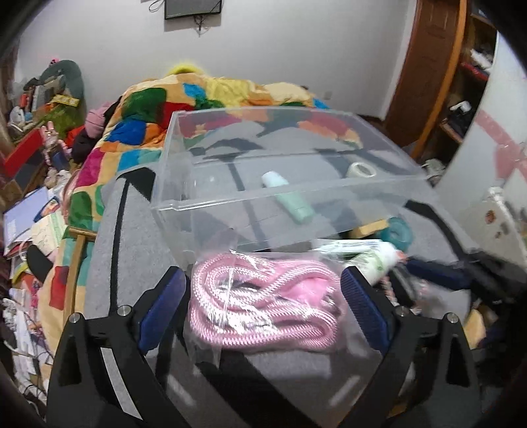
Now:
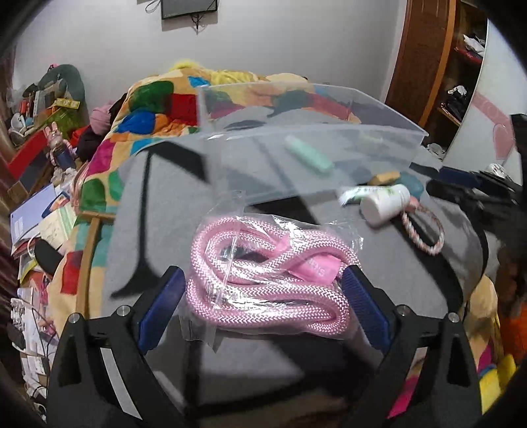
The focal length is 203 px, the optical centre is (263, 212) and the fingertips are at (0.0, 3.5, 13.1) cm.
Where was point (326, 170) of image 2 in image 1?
[305, 218]
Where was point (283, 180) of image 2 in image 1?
[257, 232]
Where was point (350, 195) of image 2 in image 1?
[327, 250]
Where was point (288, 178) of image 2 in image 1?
[262, 231]
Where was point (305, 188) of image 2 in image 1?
[278, 241]
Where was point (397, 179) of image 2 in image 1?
[384, 229]
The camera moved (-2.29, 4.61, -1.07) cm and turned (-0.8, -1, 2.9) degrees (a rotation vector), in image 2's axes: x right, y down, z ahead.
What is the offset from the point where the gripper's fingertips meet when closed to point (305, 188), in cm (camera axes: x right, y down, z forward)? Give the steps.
Match in image 1: (278, 241)
Lens distortion: small
Without the rotation = (278, 241) rotated by (0.8, 1, -2.9) degrees = (283, 237)
Parallax in y = 237 - 188 = 49 px
Pixels from centre = 237 - 212 = 25 px
Depth = (focal length * move down - pixels from centre * move ahead) / parallax = (203 * 4.61 - 25 * (-1.07)) / 49 = (935.83 - (-26.75)) / 49 = 962.58 / 49 = 19.6 cm
Right of the camera = (x - centre x) * depth / focal length = (305 - 263) * 19.6 / 203 = 4.1 cm
Down from the camera = (y - centre y) * depth / focal length = (188 - 212) * 19.6 / 203 = -2.3 cm
Offset = (right, down, depth) - fingertips = (4.1, -2.3, 19.6) - (0.0, 3.5, 13.1) = (4.1, -5.8, 6.5) cm
Would the fingertips close on that exact spot? no
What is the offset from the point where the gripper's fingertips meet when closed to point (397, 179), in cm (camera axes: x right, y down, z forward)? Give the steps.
Match in image 1: (384, 229)
Lens distortion: too large to triangulate
Depth ~ 19.6 cm
Right of the camera ~ 15.6 cm
Down from the camera ~ -3.9 cm
Offset = (right, down, depth) - fingertips = (15.6, -3.9, 19.6) - (0.0, 3.5, 13.1) = (15.6, -7.4, 6.5) cm
Would the fingertips close on that exact spot? no
